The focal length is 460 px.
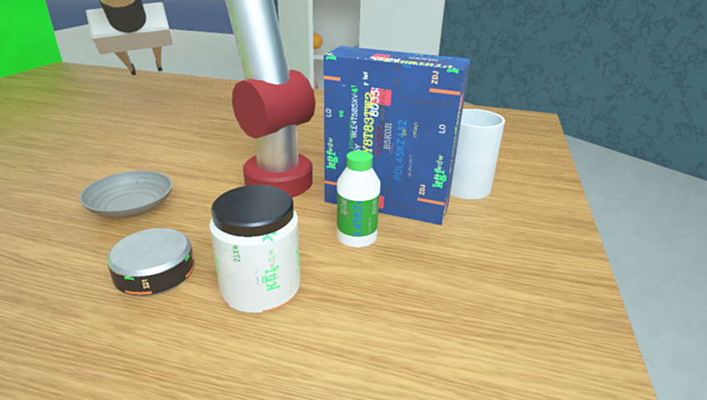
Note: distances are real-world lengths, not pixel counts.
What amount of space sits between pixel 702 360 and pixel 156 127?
1.58 meters

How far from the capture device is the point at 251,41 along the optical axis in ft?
1.92

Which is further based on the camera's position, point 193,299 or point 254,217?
point 193,299

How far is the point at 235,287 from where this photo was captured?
443 mm

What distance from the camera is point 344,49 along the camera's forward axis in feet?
1.92

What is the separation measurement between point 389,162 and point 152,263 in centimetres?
30.5

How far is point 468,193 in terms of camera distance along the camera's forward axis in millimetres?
674

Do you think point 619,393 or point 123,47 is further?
point 123,47

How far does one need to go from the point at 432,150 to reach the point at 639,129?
2.47 meters

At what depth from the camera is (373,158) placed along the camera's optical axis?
1.967 ft

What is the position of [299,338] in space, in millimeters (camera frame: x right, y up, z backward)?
(-51, -132, -436)

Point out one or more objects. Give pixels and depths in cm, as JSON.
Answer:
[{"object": "bottle", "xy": [358, 201], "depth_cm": 53.4}, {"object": "can", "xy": [151, 262], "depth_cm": 47.5}, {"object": "mug", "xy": [476, 153], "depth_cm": 64.2}, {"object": "bowl", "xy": [126, 193], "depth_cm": 65.6}]

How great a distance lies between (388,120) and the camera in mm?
568

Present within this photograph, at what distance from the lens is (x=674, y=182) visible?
2.32 metres

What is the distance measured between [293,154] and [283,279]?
256 mm

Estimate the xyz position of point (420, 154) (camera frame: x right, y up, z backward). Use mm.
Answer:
(84, 57, -575)

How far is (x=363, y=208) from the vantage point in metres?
0.54

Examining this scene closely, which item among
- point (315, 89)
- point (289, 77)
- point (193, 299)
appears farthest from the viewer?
point (315, 89)
